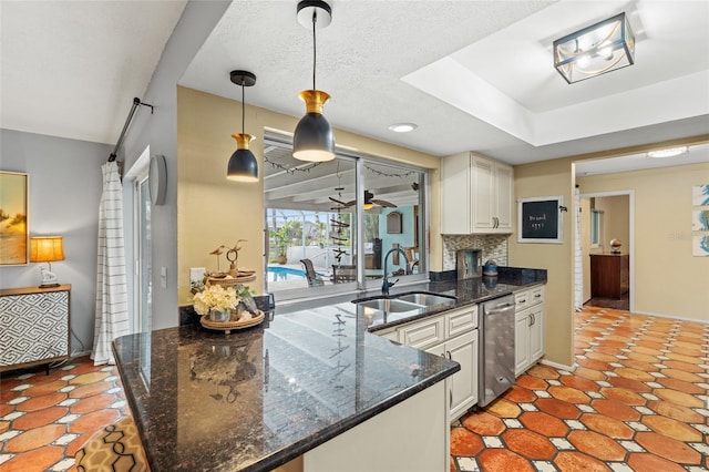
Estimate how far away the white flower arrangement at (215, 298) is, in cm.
155.1
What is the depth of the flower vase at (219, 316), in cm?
158.2
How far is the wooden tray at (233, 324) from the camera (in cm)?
157.3
